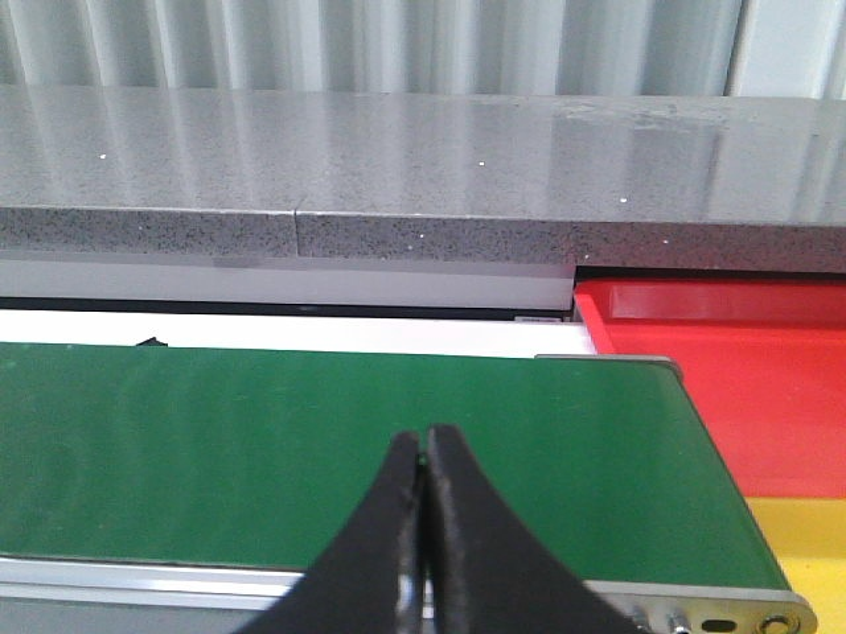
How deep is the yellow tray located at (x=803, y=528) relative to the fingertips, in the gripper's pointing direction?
Close to 16.3 centimetres.
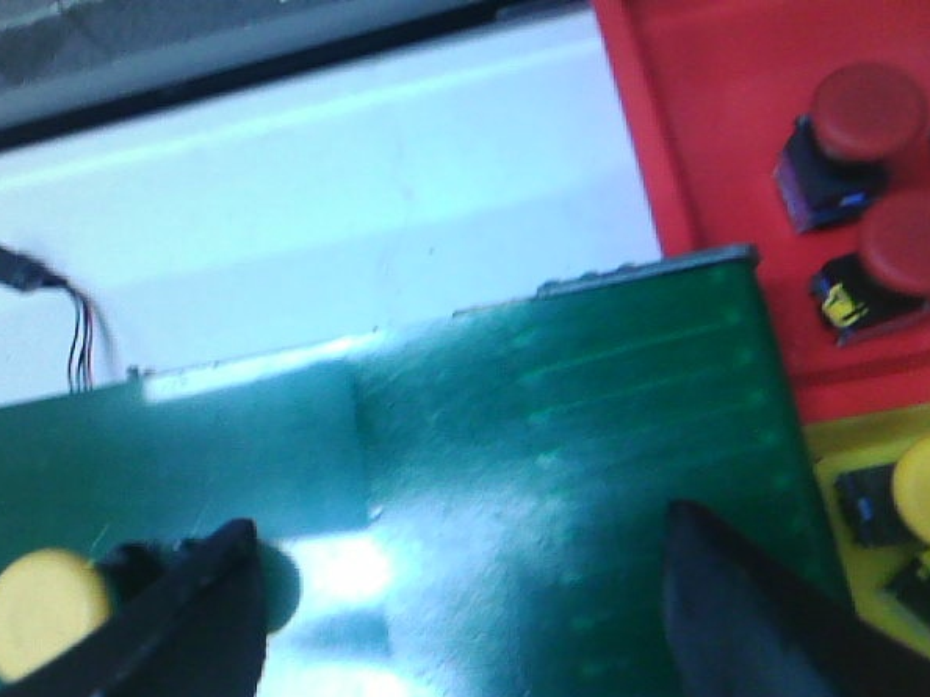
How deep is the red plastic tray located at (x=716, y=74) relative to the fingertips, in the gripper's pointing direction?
Close to 29.4 centimetres.
